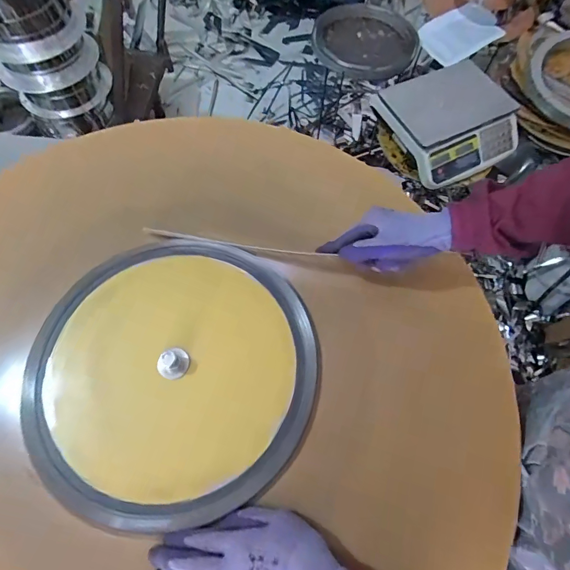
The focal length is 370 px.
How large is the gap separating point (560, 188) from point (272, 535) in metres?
0.447

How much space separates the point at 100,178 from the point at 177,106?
1394 mm

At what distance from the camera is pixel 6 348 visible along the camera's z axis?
2.000ft

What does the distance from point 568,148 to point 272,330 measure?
120.6 cm

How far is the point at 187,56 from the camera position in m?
1.893

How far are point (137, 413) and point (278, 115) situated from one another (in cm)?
162.8

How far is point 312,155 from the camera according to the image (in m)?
0.569

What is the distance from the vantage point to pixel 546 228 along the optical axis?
0.389m

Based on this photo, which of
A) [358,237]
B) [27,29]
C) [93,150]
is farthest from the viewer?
[27,29]

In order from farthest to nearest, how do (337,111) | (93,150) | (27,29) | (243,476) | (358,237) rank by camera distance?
(337,111) > (27,29) > (93,150) > (358,237) > (243,476)

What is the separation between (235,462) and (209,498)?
0.043m

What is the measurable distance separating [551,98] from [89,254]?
4.216 feet

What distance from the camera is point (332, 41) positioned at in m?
1.226

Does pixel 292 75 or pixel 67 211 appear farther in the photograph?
pixel 292 75

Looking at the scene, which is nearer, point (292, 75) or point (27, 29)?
point (27, 29)

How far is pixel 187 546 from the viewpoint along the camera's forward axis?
36.9 cm

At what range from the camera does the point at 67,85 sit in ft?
3.778

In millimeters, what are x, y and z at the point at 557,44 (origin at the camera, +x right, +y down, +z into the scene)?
(852, -750, 1130)

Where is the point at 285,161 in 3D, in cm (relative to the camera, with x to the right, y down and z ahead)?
(0.1, -19.2, 57.2)

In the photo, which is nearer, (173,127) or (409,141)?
(173,127)

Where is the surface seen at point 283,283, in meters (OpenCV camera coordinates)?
(-0.001, -0.002, 0.498)

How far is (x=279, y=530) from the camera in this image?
0.368 m

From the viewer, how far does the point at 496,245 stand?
40.2cm
